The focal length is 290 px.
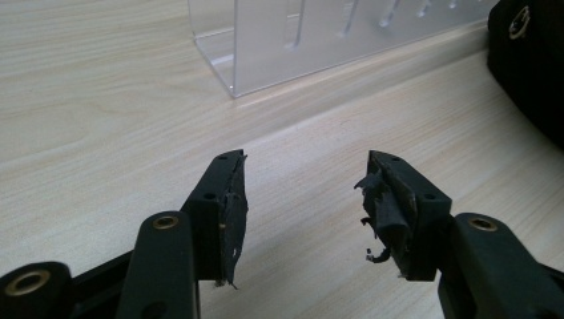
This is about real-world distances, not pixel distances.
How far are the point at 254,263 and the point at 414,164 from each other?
0.11m

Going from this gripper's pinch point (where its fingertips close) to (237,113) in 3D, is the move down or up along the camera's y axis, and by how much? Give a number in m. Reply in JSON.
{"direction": "up", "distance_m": 0.035}

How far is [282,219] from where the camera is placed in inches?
5.60

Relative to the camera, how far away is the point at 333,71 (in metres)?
0.21

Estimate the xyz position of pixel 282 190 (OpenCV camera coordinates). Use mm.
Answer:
(0, 16, 151)

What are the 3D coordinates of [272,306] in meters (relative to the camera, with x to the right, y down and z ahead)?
(-0.004, 0.061, 0.121)

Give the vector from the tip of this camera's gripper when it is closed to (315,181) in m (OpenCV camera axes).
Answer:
(0.009, 0.004, 0.043)

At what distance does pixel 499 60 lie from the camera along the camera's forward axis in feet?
0.77

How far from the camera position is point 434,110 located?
0.20 m

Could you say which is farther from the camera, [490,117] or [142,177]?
[490,117]

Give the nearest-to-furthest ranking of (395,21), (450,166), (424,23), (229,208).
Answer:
(229,208), (450,166), (395,21), (424,23)

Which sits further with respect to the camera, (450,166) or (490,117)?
(490,117)

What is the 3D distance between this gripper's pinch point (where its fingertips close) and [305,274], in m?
0.05

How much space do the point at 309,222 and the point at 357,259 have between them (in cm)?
2.8

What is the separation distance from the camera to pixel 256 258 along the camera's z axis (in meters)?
0.13

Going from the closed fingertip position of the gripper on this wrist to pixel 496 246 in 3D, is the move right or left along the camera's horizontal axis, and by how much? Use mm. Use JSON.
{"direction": "right", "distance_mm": 35}

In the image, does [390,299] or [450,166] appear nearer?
[390,299]

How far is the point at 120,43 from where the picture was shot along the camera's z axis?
194 mm

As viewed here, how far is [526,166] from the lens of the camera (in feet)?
0.61

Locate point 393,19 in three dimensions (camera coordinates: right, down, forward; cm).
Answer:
(7.7, -9.8, 20.0)

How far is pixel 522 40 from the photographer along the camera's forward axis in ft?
0.70

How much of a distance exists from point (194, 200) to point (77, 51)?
176 mm

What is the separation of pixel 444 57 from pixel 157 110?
0.23 metres

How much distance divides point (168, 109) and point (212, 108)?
0.083 feet

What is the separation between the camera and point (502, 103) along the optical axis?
8.63 inches

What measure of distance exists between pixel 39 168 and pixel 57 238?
1.57 inches

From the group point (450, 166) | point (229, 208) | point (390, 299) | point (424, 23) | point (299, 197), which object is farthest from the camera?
point (424, 23)
